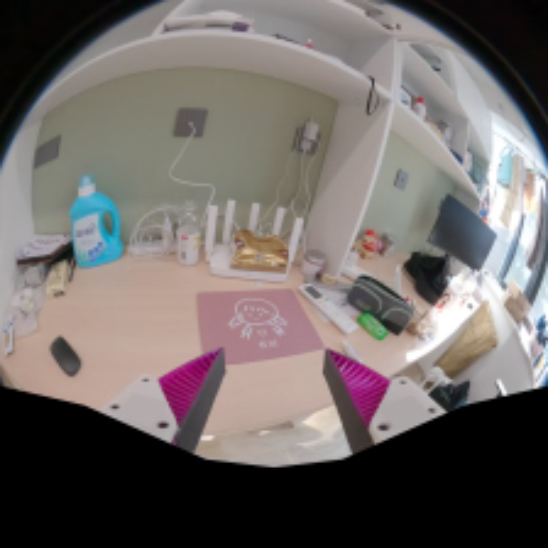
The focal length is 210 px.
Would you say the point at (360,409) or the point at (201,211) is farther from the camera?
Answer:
The point at (201,211) is more distant.
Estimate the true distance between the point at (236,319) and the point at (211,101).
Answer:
I'd say 61.2 cm.
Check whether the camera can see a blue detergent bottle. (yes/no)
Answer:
Yes
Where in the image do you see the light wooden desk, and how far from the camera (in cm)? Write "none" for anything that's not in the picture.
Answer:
(135,319), 38.9 cm
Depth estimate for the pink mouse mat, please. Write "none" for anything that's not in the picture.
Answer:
47.5 cm.
